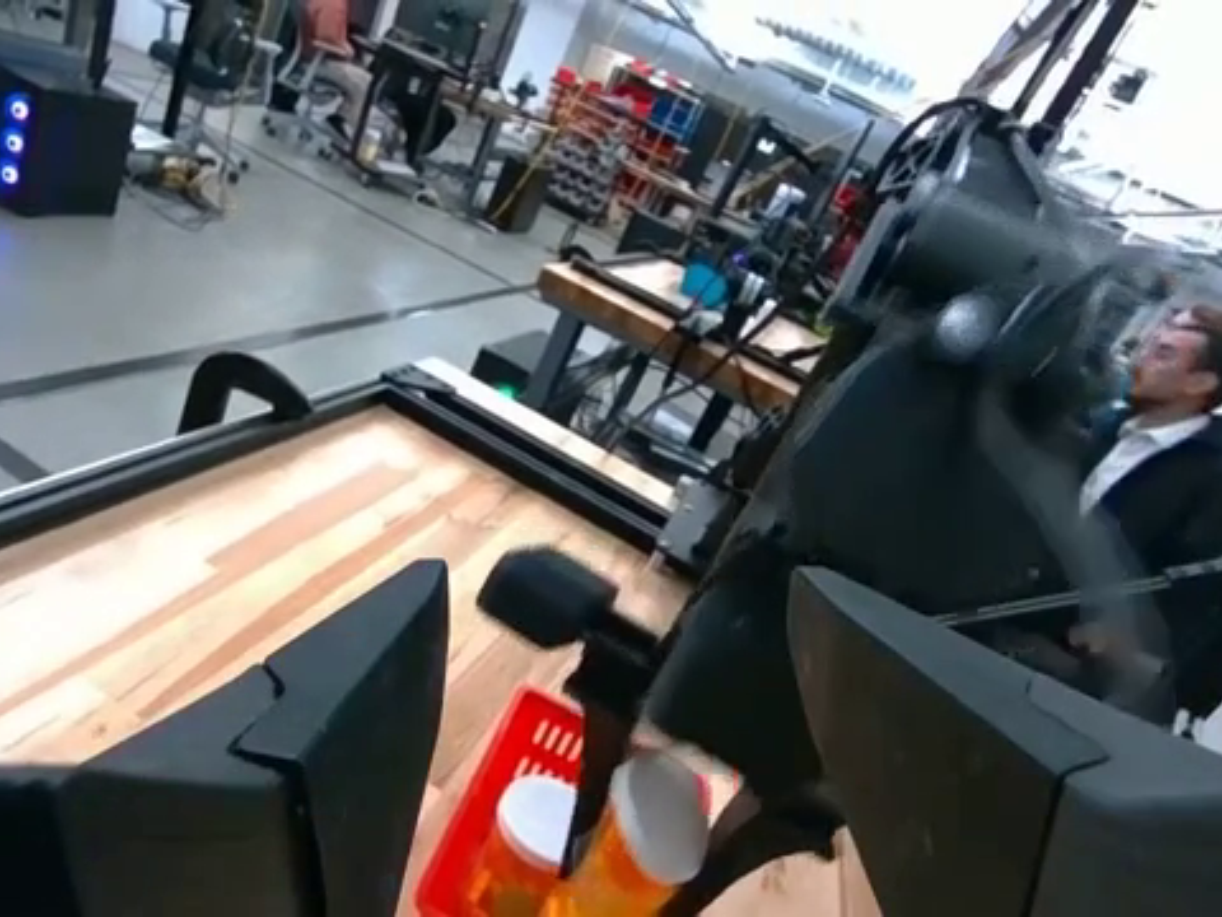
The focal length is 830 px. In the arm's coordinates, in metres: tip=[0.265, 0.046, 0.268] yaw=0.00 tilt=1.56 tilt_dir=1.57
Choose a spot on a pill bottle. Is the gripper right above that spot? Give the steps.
Pill bottle: at (518, 862)
Spot straight below the gripper: below the image
Gap right in the image ≈ 0.059 m
Gap up in the image ≈ 0.159 m
Image right, in the arm's axes = (cos(yaw), sin(yaw)) = (cos(0.00), sin(0.00)) = (1.000, 0.000)
Image up, in the arm's axes = (-sin(yaw), cos(yaw)) = (0.000, 1.000)
Move = gap right × image right + gap up × image up = 0.059 × (1.000, 0.000) + 0.159 × (0.000, 1.000) = (0.059, 0.159) m
Goal = tip + move = (0.265, 0.046) + (0.059, 0.159) = (0.324, 0.205) m
Length of the move = √(0.059² + 0.159²) = 0.170 m
Lined up (within 0.02 m)? 0.170 ≥ 0.02, so no
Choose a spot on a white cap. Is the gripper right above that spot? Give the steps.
White cap: at (660, 813)
Spot straight below the gripper: below the image
Gap right in the image ≈ 0.088 m
Gap up in the image ≈ 0.135 m
Image right, in the arm's axes = (cos(yaw), sin(yaw)) = (cos(0.00), sin(0.00)) = (1.000, 0.000)
Image up, in the arm's axes = (-sin(yaw), cos(yaw)) = (0.000, 1.000)
Move = gap right × image right + gap up × image up = 0.088 × (1.000, 0.000) + 0.135 × (0.000, 1.000) = (0.088, 0.135) m
Goal = tip + move = (0.265, 0.046) + (0.088, 0.135) = (0.353, 0.181) m
Length of the move = √(0.088² + 0.135²) = 0.161 m
Lined up (within 0.02 m)? 0.161 ≥ 0.02, so no
